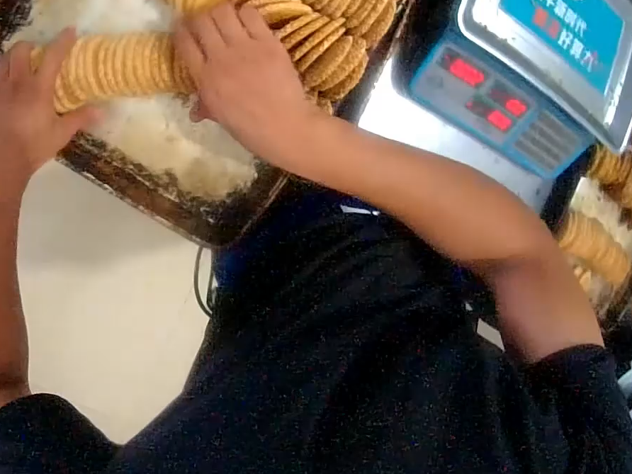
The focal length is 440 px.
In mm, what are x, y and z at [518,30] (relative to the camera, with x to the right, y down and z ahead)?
(282, -247, 480)

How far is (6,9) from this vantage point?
368 millimetres

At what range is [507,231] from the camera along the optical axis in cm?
35.3

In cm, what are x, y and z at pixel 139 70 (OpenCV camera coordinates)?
(-17.5, -17.2, 40.0)

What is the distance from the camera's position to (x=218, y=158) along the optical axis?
1.672ft

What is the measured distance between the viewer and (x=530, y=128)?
59.5cm

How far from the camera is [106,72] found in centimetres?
39.1

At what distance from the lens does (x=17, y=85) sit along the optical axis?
0.345 metres

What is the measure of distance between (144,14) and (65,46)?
0.105 metres

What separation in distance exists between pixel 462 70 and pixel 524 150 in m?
0.184

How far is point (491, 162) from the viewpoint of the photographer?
679mm

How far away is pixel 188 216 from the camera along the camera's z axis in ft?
1.738

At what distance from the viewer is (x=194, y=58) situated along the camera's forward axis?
36.7cm

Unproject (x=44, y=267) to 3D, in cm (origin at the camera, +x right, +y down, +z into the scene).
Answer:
(-94.6, 12.6, 133.5)
